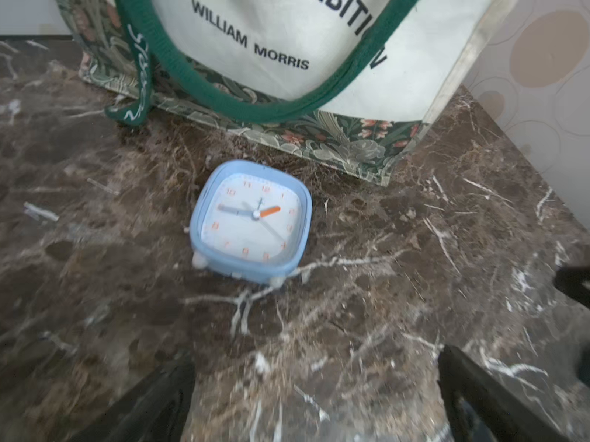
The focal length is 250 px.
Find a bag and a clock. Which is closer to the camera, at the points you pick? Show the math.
Bag: at (311, 38), depth ≈ 15.1 cm
Clock: at (250, 221), depth ≈ 21.1 cm
Compare the depths: 15.1 < 21.1
Closer: bag
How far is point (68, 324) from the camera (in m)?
0.167
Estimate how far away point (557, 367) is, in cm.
26.9
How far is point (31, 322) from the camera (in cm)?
16.2
